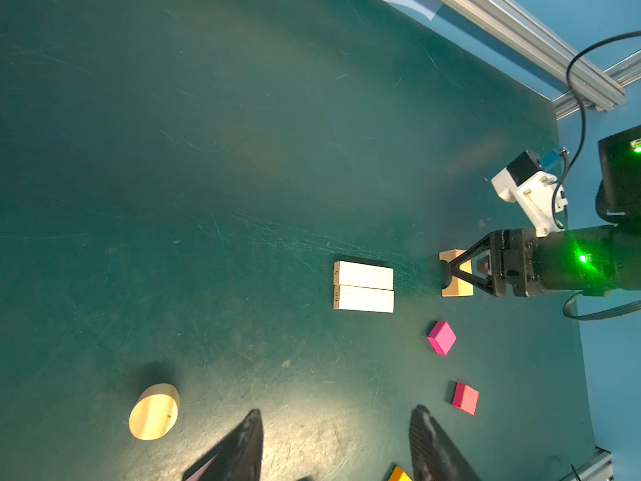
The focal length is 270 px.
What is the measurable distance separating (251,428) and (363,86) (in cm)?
38.3

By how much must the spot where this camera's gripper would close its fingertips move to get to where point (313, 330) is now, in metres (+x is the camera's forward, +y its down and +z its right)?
(0.194, 0.032, -0.012)

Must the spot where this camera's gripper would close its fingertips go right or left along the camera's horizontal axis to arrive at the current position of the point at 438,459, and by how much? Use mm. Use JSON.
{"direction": "right", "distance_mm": 26}

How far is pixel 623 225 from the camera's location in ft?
0.667

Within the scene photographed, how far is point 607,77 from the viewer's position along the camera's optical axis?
0.520 meters

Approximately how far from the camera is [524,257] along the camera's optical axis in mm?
253

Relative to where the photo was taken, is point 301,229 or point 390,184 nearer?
point 301,229

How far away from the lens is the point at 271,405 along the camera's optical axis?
25.3 cm

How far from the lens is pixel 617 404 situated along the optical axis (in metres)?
0.472

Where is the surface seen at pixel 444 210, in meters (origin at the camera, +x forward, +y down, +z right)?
(0.397, -0.039, 0.186)

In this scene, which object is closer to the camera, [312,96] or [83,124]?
[83,124]

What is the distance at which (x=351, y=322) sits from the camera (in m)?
0.303

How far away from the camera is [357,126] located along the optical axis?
35.4 centimetres

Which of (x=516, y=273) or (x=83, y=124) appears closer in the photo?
(x=83, y=124)

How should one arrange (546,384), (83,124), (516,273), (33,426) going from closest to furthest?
(33,426) < (83,124) < (516,273) < (546,384)

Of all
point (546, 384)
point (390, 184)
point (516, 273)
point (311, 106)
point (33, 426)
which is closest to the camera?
point (33, 426)

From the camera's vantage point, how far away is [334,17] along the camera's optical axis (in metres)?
0.366

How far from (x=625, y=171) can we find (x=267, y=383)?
33.4cm

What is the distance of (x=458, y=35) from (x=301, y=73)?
1.014ft

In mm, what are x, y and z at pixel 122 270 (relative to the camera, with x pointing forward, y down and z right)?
(227, 24, -159)

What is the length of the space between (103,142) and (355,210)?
0.794ft

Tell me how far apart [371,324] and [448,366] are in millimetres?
142

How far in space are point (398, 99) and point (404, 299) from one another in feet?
0.862

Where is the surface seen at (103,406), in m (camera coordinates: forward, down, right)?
(0.206, 0.118, -0.165)

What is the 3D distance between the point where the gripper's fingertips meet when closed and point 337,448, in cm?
23.5

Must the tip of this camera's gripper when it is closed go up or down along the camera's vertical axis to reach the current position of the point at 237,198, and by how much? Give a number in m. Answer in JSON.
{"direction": "up", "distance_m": 0.096}

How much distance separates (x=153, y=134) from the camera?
10.04 inches
